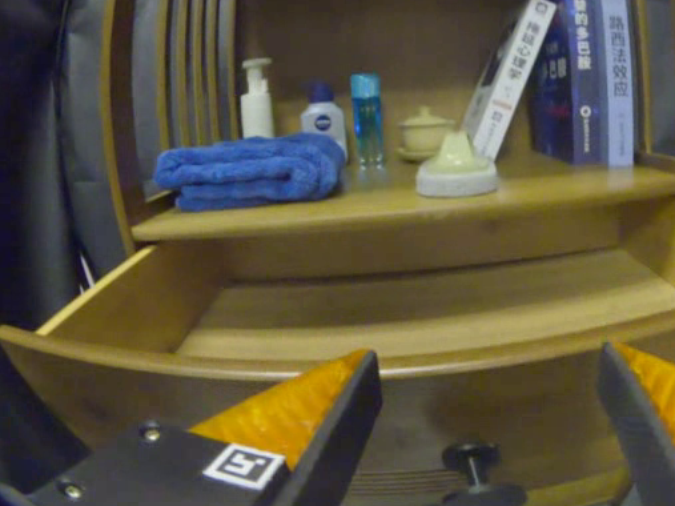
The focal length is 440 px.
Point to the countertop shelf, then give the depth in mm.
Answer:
(559,188), 351 mm

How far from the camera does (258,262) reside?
0.516 metres

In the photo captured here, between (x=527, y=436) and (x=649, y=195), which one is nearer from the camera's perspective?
(x=527, y=436)

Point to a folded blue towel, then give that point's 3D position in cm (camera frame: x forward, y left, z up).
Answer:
[248, 172], at (39.6, 8.6, 8.1)

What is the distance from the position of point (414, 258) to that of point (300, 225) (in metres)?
0.177

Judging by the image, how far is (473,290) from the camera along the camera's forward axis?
0.424m

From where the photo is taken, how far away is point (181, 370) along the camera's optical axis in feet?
0.591

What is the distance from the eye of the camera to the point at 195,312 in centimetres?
45.3

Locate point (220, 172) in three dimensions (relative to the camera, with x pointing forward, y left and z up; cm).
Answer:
(39.8, 11.5, 8.0)

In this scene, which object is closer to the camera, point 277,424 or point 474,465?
point 277,424

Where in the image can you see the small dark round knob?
(475, 476)

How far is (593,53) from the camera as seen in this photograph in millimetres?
386

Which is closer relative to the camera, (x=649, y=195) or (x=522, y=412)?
(x=522, y=412)

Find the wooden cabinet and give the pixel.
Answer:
[406, 225]

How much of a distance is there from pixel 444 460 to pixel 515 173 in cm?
36.8

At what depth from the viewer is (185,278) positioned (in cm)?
44.0

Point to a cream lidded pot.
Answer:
[425, 132]

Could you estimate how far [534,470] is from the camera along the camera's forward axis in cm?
18.5

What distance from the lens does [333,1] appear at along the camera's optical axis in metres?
0.587

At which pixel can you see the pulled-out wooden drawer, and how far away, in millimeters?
(453, 365), 158 millimeters

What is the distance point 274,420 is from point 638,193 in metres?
0.358

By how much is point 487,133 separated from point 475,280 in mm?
202

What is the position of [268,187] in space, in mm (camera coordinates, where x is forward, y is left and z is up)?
(404, 67, 67)
